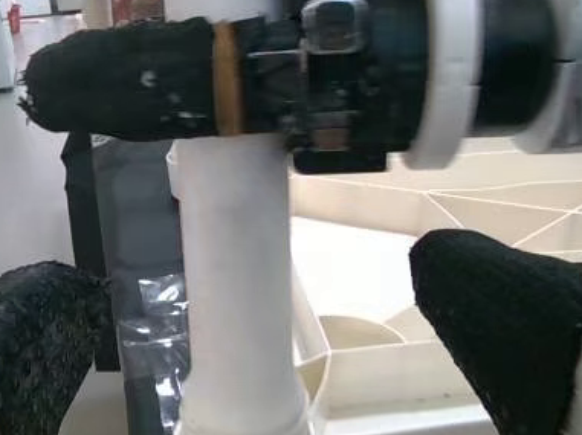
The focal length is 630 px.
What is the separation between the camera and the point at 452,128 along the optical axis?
154 millimetres

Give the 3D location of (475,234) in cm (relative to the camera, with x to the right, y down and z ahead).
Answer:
(2.8, 0.3, 9.9)

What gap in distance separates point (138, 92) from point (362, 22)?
0.182 ft

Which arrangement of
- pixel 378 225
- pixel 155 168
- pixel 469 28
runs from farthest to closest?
pixel 155 168, pixel 378 225, pixel 469 28

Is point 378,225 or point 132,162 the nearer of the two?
point 378,225

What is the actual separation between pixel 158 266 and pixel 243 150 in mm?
276

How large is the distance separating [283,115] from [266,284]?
7.0cm

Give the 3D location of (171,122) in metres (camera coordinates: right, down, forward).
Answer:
(-0.030, -0.024, 0.155)

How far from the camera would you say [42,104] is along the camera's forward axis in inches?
6.01

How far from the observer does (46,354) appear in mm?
78

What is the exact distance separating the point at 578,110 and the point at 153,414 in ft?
0.762

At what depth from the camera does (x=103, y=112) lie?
0.152 m

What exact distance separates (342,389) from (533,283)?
19.6 cm

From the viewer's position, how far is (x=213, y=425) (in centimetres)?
22.3

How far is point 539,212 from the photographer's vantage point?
39.9 cm

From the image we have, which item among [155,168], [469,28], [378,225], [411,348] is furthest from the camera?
[155,168]

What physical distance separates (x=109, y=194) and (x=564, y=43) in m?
0.458

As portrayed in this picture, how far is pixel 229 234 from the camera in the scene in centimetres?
19.2

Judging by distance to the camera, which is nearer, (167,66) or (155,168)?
(167,66)

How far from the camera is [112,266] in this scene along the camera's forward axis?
43.7cm

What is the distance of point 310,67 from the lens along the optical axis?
0.148 m

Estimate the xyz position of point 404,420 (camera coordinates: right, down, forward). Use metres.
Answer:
(0.046, 0.083, 0.258)
